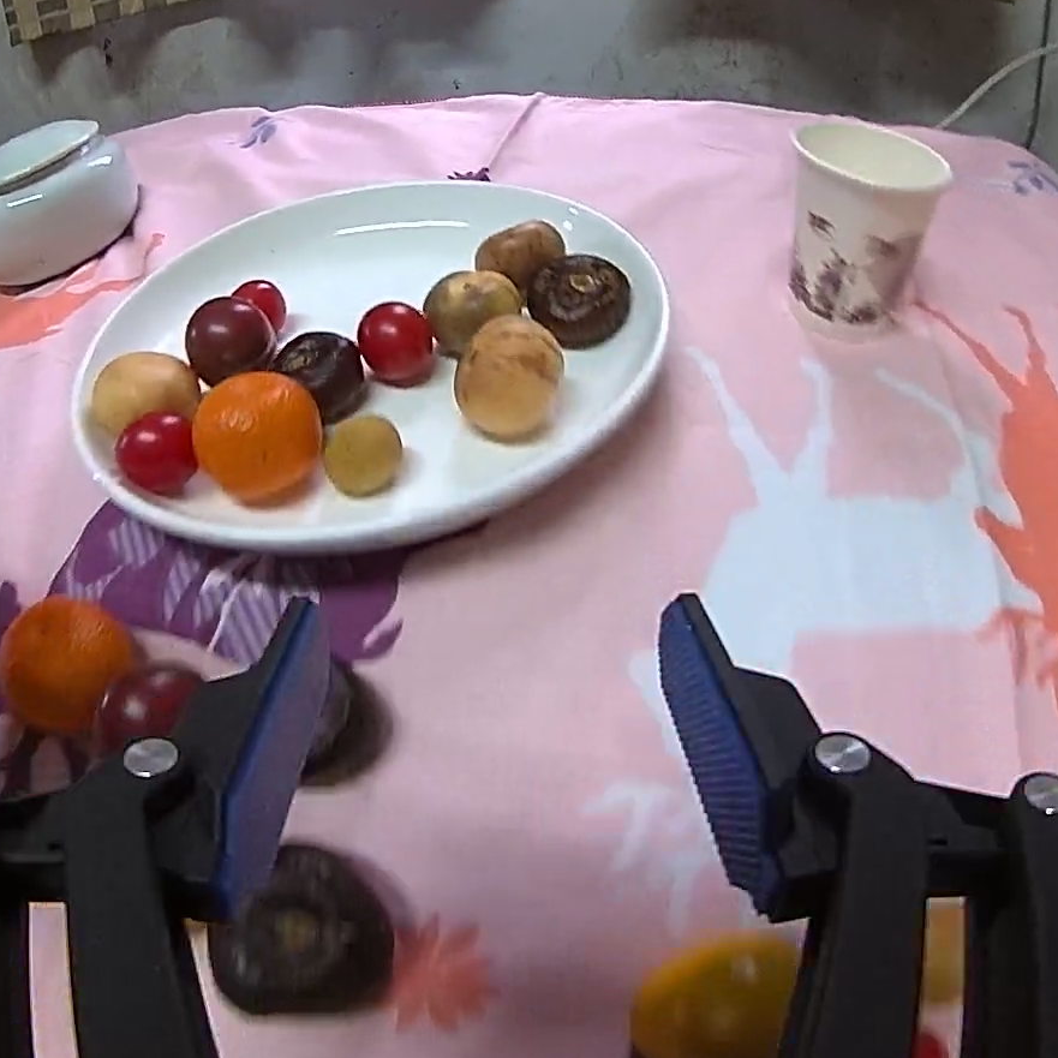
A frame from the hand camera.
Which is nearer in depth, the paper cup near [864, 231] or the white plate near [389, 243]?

the paper cup

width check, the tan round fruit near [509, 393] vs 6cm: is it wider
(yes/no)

no

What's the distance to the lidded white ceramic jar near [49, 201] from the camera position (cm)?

40.1cm

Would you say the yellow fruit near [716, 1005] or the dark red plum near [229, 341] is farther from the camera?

the dark red plum

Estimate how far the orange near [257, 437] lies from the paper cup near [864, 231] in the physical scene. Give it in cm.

24.4cm

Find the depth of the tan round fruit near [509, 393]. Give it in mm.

260mm

